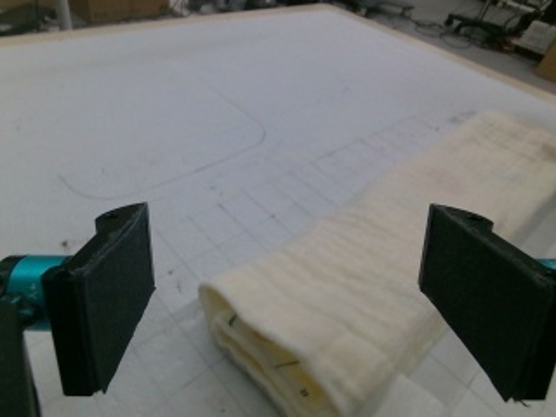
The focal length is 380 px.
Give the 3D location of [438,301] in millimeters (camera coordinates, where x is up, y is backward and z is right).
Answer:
(-23, -94, 39)

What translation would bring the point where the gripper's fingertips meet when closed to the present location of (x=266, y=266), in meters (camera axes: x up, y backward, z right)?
(-0.017, -0.043, -0.006)

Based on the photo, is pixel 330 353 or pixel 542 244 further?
pixel 542 244

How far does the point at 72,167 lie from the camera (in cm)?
21.3

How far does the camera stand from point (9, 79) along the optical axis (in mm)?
272

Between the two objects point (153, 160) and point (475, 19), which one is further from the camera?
point (475, 19)

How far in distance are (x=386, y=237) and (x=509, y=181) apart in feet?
0.396

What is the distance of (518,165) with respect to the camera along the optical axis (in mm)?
264

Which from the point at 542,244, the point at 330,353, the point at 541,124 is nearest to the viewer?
the point at 330,353

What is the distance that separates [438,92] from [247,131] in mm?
236

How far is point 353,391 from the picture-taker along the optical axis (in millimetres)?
118

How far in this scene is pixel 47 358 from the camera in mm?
134

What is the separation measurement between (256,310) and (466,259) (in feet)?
0.248

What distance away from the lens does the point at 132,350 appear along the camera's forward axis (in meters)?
0.143

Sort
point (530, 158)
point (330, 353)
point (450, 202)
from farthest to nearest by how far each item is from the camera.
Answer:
point (530, 158), point (450, 202), point (330, 353)

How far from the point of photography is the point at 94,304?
66 millimetres

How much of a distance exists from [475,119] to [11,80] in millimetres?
354

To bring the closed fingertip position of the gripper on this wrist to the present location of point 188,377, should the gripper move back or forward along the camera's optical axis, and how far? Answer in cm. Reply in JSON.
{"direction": "forward", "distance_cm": 2.6}

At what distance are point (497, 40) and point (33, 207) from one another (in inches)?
146.31

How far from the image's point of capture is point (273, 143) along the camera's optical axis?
27.2 cm

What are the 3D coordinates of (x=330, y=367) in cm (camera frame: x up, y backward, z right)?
(-5.1, -12.2, 1.7)

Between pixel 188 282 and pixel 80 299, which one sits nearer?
pixel 80 299

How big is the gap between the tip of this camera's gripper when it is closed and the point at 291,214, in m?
0.105

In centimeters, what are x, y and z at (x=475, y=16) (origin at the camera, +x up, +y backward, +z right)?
(158.7, -321.9, 162.0)

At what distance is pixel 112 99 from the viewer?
0.904 ft

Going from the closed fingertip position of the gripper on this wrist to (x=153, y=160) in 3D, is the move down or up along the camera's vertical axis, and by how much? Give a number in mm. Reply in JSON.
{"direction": "up", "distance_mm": 38}

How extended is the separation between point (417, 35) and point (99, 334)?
11.042ft
